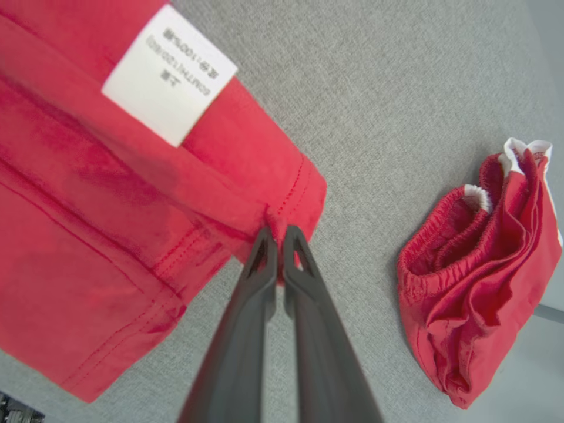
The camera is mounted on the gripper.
z offset the spot at column 110, row 335 from the spot at column 14, row 84 = 0.03 m
the spot at column 204, row 314 depth value = 0.15 m
3D dist the spot at column 204, row 314 to the spot at column 432, row 365 = 0.19 m
distance the spot at column 60, row 278 to the spot at column 408, row 92 = 0.21 m
depth at the spot at column 329, row 185 = 0.17 m
